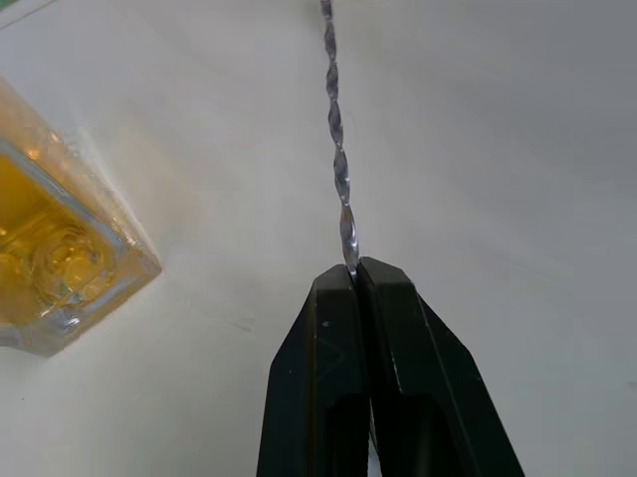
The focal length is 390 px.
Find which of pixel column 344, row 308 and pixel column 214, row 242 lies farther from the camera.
pixel column 214, row 242
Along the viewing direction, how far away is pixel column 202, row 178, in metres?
0.178 m
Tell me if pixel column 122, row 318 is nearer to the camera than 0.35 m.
yes
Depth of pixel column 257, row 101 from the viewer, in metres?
0.197 m
